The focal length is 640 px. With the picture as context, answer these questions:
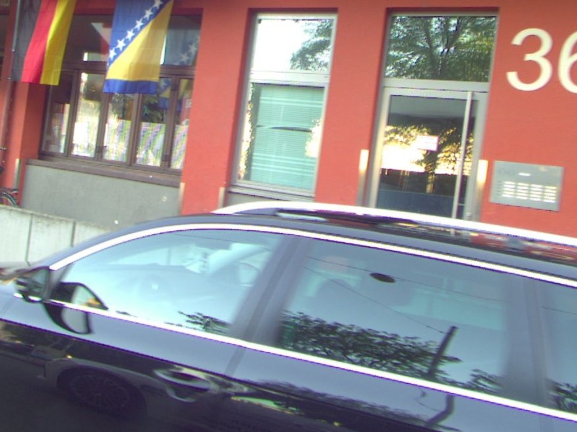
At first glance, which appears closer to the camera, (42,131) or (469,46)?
(42,131)

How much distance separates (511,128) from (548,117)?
0.32m

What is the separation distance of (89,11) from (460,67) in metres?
6.60

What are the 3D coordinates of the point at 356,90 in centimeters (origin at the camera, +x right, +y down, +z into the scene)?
(71, -129, 690)

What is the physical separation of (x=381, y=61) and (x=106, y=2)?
3794 millimetres

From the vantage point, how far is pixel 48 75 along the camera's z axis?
26.9 feet

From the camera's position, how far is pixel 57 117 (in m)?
9.19

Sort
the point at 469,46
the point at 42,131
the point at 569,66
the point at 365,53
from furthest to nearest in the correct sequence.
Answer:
the point at 469,46 → the point at 42,131 → the point at 365,53 → the point at 569,66

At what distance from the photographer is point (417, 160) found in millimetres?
9566

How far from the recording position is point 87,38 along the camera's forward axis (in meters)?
13.4

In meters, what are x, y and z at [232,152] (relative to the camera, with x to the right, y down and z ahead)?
(-0.66, -0.72, 7.52)

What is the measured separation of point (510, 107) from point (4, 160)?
6581 millimetres

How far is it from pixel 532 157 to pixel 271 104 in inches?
112

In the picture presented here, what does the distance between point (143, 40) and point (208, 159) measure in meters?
1.63

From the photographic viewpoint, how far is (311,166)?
7.34m

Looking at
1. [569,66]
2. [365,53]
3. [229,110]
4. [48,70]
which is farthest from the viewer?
[48,70]

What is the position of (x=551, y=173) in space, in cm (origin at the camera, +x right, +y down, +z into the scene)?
(238, -39, 620)

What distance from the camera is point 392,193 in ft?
28.1

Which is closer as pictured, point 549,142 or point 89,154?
point 549,142

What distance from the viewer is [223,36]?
750cm

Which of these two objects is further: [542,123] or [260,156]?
[260,156]

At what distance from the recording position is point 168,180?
8.18m

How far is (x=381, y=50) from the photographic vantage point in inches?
269
